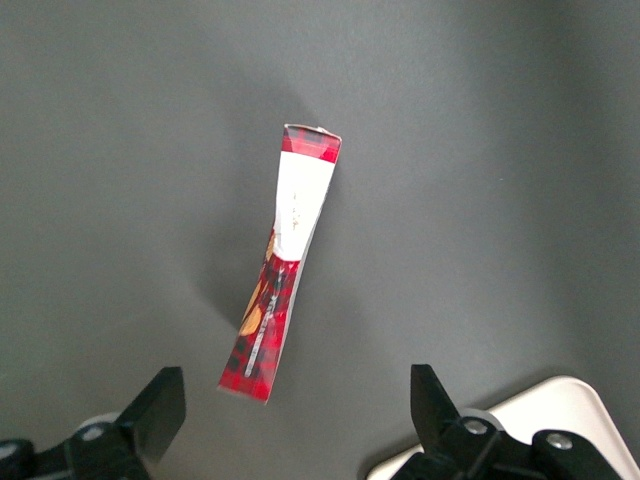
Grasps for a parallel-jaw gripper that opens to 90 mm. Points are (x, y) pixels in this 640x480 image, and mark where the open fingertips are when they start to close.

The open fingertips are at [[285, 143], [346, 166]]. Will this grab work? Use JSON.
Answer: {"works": false, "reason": "off_balance"}

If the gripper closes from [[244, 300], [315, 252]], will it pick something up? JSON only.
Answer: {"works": false, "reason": "slips"}

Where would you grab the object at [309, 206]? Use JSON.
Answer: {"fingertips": [[253, 257], [313, 275]]}

